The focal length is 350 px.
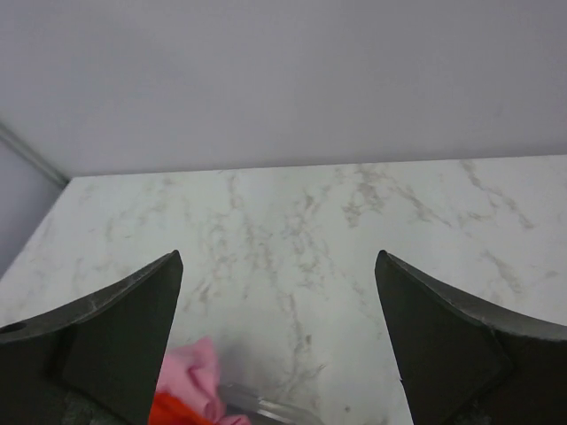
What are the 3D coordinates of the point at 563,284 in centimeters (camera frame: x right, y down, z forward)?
(33.5, 8.5, 40.9)

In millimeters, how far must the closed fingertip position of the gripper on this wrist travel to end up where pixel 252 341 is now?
377

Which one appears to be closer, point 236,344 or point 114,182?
point 236,344

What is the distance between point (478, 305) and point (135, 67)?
615mm

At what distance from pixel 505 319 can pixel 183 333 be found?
518mm

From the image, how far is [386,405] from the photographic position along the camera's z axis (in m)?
0.394

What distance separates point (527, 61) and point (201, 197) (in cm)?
55.8

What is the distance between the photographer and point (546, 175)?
496 millimetres

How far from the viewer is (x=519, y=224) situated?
1.530ft

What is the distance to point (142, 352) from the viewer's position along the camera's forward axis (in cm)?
10.8

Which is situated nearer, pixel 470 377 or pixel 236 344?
pixel 470 377

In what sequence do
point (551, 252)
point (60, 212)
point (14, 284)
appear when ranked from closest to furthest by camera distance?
point (551, 252) < point (14, 284) < point (60, 212)

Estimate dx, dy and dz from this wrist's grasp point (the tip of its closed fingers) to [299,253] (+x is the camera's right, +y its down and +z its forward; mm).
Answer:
(29, 43, 399)

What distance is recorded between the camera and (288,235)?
0.574 m

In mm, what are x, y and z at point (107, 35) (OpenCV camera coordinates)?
(-266, -271, 523)

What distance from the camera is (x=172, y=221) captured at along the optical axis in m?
0.678

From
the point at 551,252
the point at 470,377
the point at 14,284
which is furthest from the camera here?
the point at 14,284

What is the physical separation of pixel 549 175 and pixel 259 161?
0.475 m

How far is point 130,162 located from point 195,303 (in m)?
0.409

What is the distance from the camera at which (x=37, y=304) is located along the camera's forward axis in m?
0.660

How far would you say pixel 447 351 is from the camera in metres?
0.086

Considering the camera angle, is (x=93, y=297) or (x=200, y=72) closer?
(x=93, y=297)

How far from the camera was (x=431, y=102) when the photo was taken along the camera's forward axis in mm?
497

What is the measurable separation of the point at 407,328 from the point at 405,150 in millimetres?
518

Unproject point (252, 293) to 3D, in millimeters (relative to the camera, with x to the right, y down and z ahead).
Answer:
(-46, 123, 532)

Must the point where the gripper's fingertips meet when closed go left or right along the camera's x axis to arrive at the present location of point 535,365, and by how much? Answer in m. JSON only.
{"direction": "right", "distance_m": 0.044}

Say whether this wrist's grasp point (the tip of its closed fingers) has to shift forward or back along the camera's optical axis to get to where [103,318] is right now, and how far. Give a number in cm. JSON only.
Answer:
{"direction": "back", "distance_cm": 6.4}
